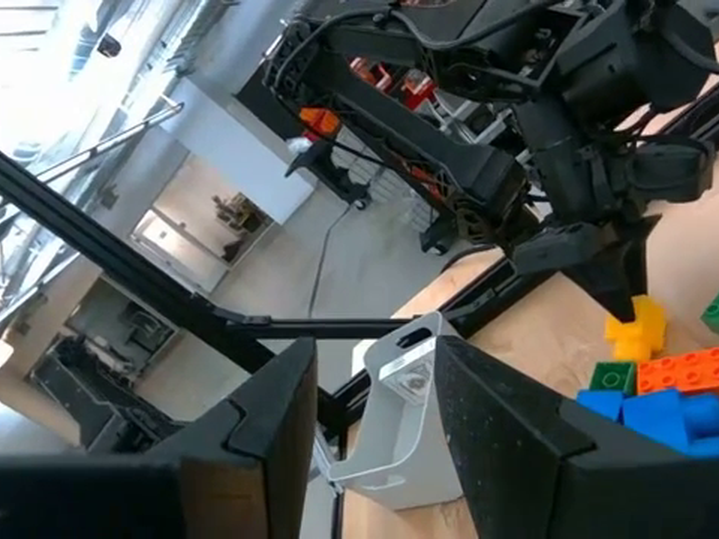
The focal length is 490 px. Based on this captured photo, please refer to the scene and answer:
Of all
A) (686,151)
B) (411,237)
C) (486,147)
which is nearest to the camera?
(686,151)

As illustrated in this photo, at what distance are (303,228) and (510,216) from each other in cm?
510.9

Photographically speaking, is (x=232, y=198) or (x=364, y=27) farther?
(x=232, y=198)

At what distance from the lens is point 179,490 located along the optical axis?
0.110 ft

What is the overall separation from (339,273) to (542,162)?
12.237ft

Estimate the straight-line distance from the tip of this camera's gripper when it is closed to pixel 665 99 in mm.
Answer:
298

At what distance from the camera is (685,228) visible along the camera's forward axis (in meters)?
0.478

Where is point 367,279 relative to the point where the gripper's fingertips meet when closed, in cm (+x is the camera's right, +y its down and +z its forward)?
(4.7, 5.1, 337.6)

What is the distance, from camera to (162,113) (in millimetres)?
5109

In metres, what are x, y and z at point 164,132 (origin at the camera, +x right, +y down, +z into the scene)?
(-2.137, -1.494, 5.119)

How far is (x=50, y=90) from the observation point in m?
3.938

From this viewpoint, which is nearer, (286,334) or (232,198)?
(286,334)

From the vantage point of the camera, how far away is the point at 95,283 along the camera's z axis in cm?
516.9

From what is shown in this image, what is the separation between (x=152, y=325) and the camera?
5369mm

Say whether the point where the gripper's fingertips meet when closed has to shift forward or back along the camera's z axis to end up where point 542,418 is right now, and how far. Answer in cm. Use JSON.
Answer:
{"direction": "back", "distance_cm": 4.2}

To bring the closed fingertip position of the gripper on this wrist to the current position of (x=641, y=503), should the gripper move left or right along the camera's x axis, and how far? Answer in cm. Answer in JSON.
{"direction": "right", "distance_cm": 2.3}

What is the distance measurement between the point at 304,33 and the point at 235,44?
5194mm

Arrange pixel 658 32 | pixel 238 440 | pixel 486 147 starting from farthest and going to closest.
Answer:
1. pixel 486 147
2. pixel 658 32
3. pixel 238 440

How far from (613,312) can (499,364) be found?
0.362 meters

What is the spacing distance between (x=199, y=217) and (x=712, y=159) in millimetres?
5465

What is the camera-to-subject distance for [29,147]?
13.227 feet

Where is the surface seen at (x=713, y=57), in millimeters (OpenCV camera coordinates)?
(222, -134, 318)

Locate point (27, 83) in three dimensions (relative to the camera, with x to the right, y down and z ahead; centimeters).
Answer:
(-268.7, -151.1, 370.4)

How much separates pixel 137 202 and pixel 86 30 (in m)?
1.812

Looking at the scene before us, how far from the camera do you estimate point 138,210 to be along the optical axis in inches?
203.31

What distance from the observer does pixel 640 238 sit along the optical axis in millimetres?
394

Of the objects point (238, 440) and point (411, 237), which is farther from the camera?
point (411, 237)
